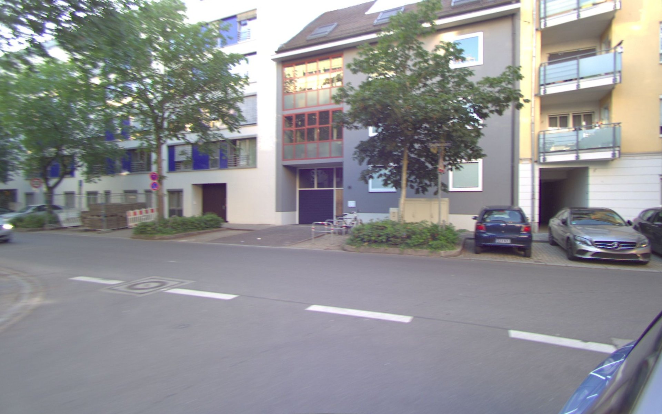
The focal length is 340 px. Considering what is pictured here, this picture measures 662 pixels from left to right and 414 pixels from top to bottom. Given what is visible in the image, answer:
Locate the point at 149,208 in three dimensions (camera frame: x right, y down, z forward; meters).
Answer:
(-11.16, 0.32, 21.51)

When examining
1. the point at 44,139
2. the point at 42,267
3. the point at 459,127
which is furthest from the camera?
the point at 44,139

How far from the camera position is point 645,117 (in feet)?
45.0

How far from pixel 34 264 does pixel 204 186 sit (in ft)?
52.6

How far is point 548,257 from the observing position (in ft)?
33.1

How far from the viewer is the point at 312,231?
1679 cm

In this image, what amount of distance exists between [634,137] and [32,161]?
1254 inches

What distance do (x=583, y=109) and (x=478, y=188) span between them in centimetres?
600

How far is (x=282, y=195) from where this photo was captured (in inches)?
821

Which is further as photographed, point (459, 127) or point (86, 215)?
point (86, 215)

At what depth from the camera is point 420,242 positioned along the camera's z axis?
11116 millimetres

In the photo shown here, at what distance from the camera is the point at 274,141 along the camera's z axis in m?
21.0

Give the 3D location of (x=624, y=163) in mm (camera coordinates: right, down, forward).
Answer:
(12143, -1542, 13965)

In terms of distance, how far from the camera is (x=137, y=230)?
54.4 ft

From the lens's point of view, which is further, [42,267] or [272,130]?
[272,130]

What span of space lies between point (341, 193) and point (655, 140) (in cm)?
1449

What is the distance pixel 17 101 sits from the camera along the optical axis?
18564 mm

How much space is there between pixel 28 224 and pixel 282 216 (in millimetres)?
15795

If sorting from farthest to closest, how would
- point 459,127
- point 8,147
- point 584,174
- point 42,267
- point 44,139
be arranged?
point 8,147 > point 44,139 > point 584,174 > point 459,127 > point 42,267

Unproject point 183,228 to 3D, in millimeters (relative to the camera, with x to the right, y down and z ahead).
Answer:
(-7224, 1232, 17351)

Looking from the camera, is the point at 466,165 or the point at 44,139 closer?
the point at 466,165

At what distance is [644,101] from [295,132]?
16618 mm

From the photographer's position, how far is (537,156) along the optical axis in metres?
15.1
